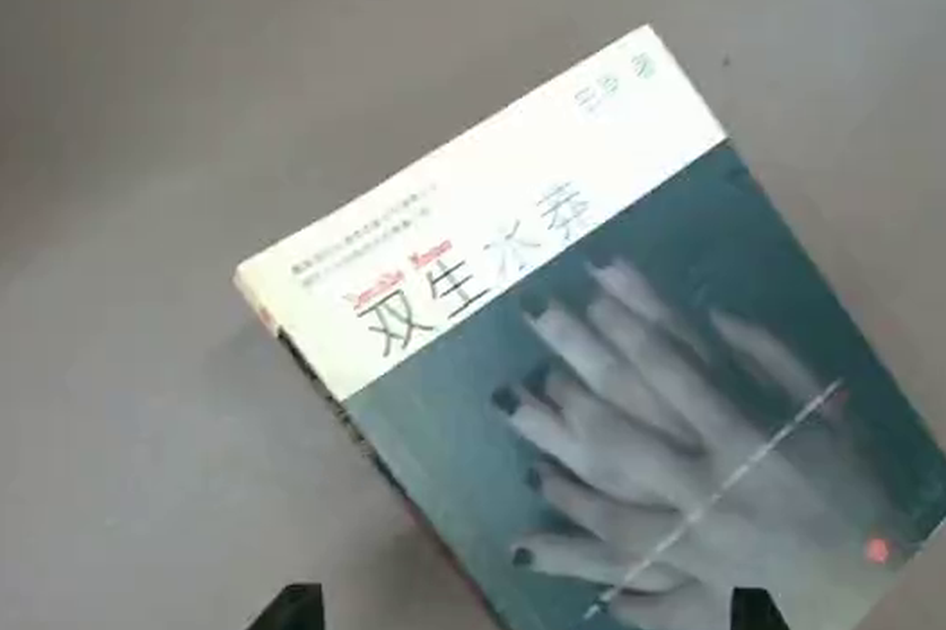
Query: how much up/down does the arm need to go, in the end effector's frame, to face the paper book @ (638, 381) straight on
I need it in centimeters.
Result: up 3.8
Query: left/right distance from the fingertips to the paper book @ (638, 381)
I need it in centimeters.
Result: right 3.0
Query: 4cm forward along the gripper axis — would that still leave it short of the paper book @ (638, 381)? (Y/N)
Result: Y.
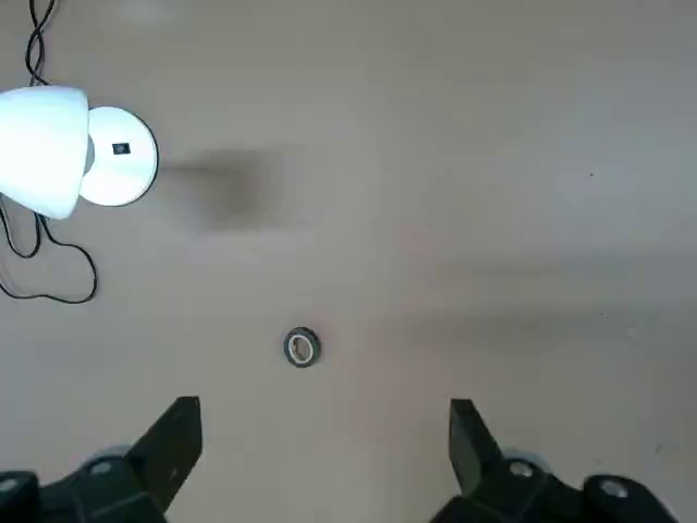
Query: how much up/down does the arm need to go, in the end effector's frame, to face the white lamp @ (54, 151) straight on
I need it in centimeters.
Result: up 11.8
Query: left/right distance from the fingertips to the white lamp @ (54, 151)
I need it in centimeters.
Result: left 22.3
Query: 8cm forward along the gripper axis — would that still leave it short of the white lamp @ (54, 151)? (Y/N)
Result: Y.
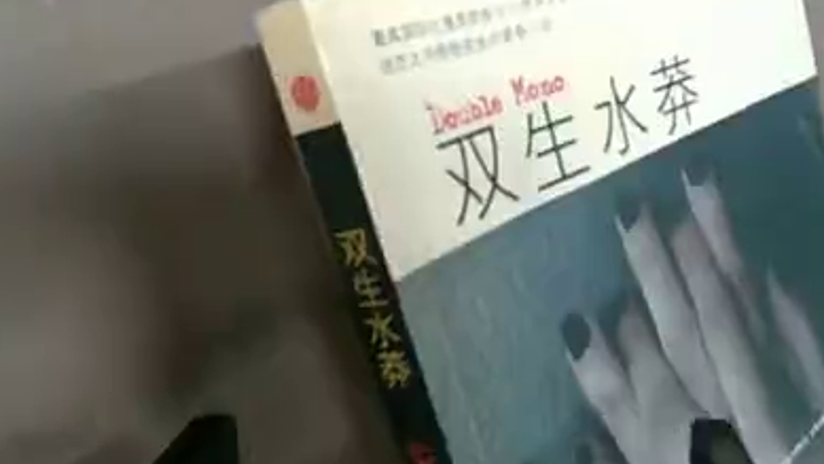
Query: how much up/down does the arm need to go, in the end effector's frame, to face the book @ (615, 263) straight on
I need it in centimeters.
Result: up 2.6
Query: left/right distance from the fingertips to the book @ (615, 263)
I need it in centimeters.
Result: right 3.0
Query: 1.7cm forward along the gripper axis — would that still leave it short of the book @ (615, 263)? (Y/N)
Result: Y.
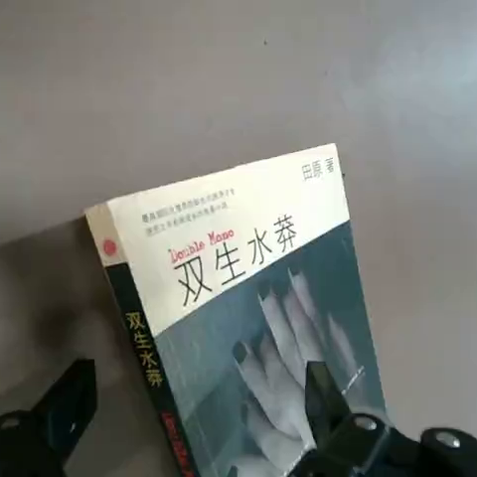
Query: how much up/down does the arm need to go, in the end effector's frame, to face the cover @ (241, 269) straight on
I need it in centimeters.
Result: up 3.6
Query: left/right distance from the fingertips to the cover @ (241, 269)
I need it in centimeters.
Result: right 1.6
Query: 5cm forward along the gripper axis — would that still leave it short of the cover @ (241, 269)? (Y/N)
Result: N.
